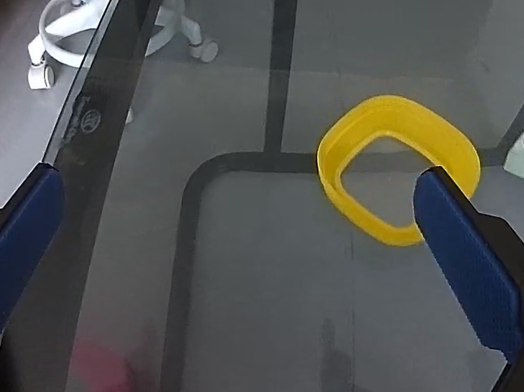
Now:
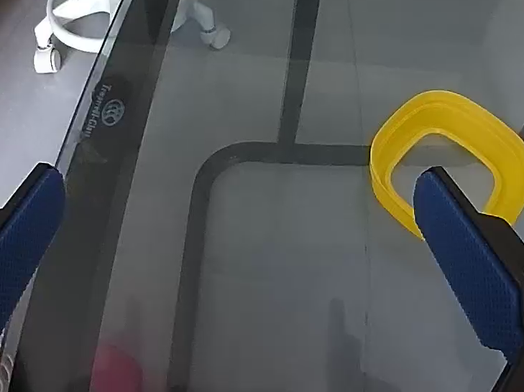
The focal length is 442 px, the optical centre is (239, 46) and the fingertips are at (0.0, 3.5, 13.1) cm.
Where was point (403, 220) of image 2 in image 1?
[362, 223]
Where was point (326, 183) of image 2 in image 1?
[309, 190]
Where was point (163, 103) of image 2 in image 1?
[154, 114]
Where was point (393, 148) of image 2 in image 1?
[342, 151]
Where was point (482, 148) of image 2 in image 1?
[433, 150]
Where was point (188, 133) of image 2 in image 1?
[178, 144]
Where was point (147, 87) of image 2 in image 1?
[124, 97]
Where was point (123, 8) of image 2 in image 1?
[104, 23]
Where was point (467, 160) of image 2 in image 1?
[421, 162]
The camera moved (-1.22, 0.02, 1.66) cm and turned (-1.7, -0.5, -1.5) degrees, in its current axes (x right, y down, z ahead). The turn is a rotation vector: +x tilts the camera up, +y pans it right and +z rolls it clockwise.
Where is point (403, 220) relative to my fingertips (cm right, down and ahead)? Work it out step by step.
Match in image 1: (362, 223)
Lens distortion: too large to triangulate
Depth by eye ≈ 16.1 cm
Right of the camera ≈ 6.7 cm
Down from the camera ≈ 7.1 cm
From the fingertips = (right, down, depth) - fingertips = (6.7, 7.1, 16.1) - (0.0, 3.5, 13.1) = (6.7, 3.6, 3.0) cm
Would closing now pinch that exact spot? no
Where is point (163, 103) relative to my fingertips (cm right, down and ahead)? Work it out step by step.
Match in image 1: (154, 114)
Lens distortion: too large to triangulate
Depth by eye ≈ 22.0 cm
Right of the camera = (x - centre x) * depth / focal length = (163 - 239) * 22.0 / 442 = -3.8 cm
Down from the camera = (y - centre y) * depth / focal length = (103 - 46) * 22.0 / 442 = 2.8 cm
From the fingertips = (right, down, depth) - fingertips = (-3.8, 2.8, 22.0) - (0.0, 3.5, 13.1) = (-3.8, -0.7, 8.9) cm
Would closing now pinch that exact spot? no
